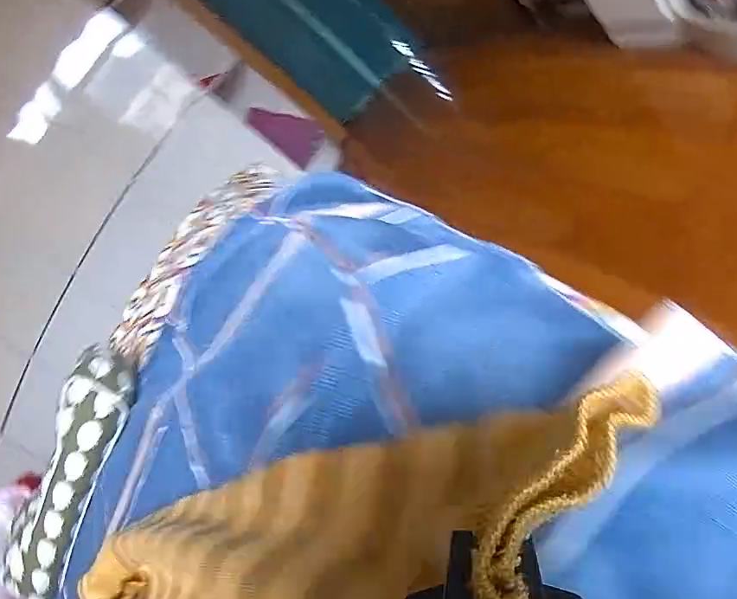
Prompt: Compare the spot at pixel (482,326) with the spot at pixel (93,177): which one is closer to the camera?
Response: the spot at pixel (482,326)

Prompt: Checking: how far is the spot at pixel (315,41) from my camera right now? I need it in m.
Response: 2.85 m

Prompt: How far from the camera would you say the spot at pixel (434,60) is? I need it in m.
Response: 2.74 m

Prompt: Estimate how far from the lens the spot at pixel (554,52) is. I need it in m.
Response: 1.74 m

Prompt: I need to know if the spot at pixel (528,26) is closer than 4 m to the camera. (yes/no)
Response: yes

